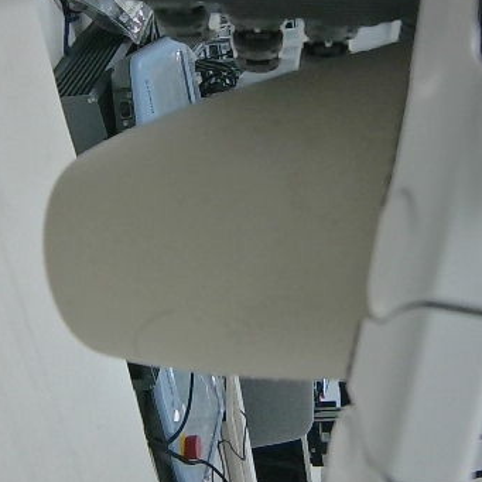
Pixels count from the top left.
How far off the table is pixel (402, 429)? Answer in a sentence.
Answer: Its height is 0.190 m.
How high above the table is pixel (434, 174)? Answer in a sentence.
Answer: It's 0.197 m up.
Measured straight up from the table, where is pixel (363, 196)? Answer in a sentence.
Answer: It's 0.188 m up.
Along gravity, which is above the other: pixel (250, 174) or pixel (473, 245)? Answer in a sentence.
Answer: It's pixel (473, 245).
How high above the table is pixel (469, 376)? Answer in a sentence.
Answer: It's 0.199 m up.
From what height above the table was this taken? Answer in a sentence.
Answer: The camera is at 0.187 m.
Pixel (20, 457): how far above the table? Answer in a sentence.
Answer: It's 0.000 m up.
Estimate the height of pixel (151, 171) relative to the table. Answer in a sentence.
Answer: It's 0.147 m up.
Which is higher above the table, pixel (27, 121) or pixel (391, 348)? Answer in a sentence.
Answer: It's pixel (391, 348).
